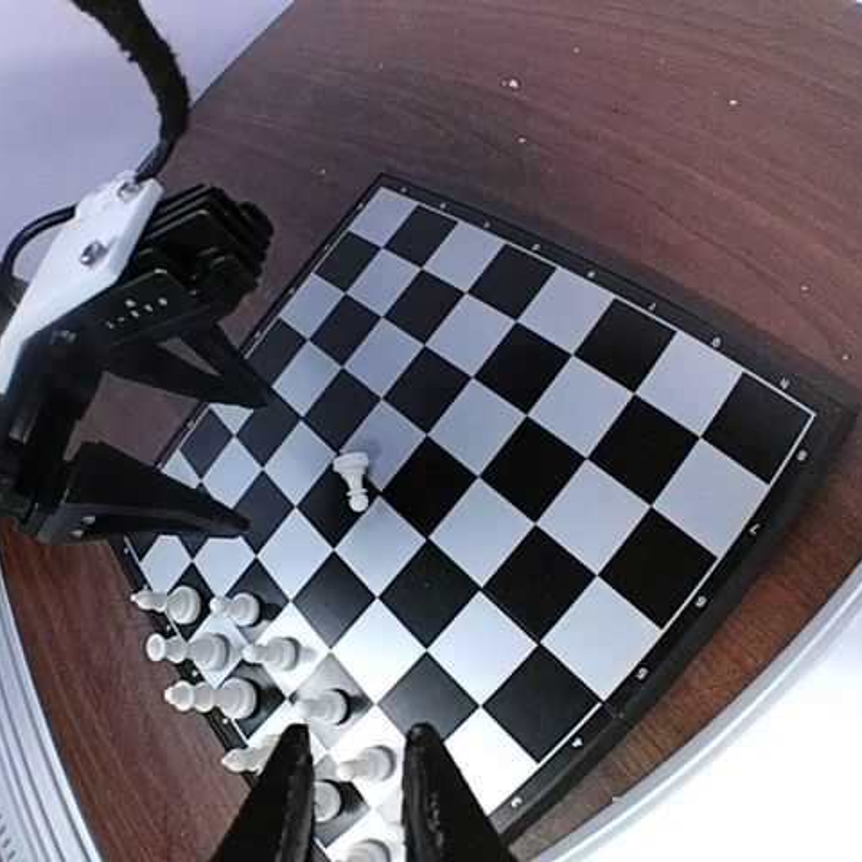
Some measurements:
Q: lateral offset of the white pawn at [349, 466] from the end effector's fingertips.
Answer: Probably 0.2 centimeters left.
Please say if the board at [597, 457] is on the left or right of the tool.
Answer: My answer: right.
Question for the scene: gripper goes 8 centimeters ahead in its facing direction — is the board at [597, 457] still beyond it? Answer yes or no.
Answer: Yes
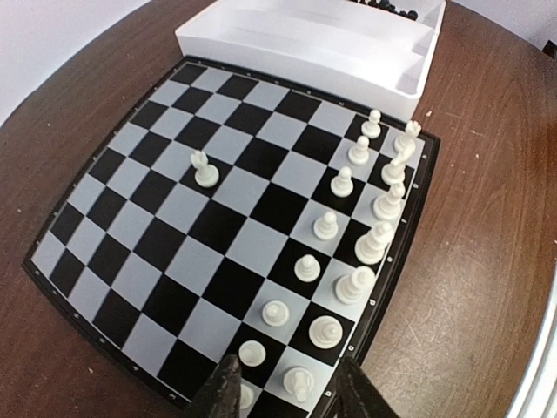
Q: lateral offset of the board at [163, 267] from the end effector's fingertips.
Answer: Probably 8.7 centimeters left.
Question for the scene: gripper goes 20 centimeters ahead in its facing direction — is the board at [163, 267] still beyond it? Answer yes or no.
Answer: No
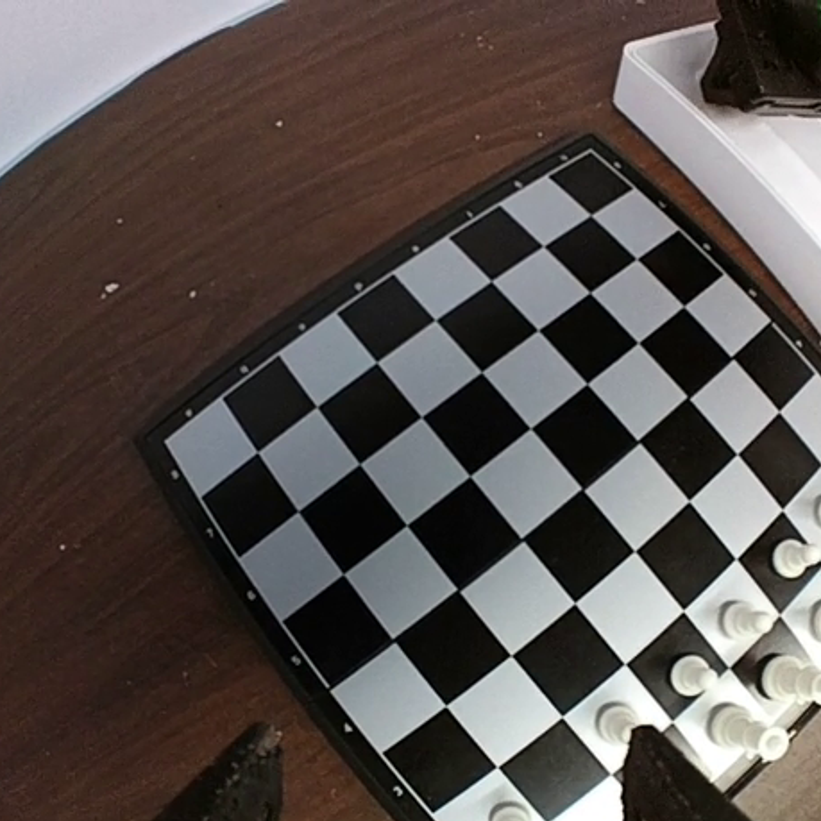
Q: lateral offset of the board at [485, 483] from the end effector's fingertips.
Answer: Probably 1.3 centimeters right.
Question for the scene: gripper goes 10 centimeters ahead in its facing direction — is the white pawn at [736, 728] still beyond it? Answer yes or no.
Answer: No
